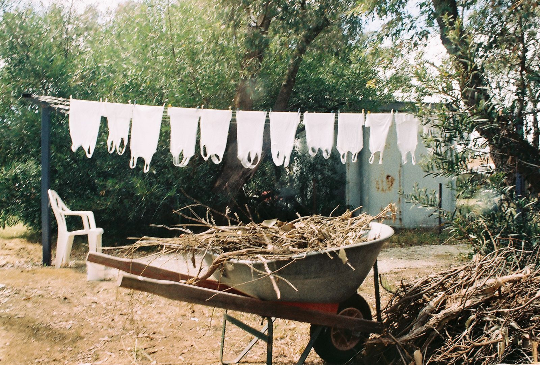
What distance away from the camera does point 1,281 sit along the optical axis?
549 centimetres

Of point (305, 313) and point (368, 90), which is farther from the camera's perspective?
point (368, 90)

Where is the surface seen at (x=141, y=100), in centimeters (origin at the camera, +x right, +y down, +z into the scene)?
(-241, -154, 815)

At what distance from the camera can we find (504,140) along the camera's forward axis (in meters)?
3.73

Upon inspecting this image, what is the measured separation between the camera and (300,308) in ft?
8.92

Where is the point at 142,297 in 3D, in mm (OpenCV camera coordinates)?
(-1529, 1382, 5207)

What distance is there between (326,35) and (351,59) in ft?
9.73

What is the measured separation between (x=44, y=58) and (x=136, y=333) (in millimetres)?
6716

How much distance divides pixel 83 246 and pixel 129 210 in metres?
1.04

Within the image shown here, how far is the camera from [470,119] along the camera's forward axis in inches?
140

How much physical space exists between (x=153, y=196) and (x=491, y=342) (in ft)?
21.8

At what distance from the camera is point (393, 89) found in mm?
11086

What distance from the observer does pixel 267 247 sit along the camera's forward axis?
2824mm

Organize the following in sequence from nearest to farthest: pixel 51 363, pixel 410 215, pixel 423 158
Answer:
1. pixel 51 363
2. pixel 423 158
3. pixel 410 215

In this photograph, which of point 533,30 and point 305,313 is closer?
point 305,313

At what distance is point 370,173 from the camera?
33.9 ft

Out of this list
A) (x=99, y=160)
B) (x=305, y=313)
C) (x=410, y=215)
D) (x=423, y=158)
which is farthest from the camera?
(x=410, y=215)

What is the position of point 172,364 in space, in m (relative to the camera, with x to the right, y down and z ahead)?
(-0.78, 1.46, 3.49)

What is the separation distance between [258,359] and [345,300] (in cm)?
103

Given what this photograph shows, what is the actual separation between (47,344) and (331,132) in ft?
14.9

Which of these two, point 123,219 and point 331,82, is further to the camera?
point 331,82

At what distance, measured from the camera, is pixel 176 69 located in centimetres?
814

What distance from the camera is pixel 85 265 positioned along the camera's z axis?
6.70 metres
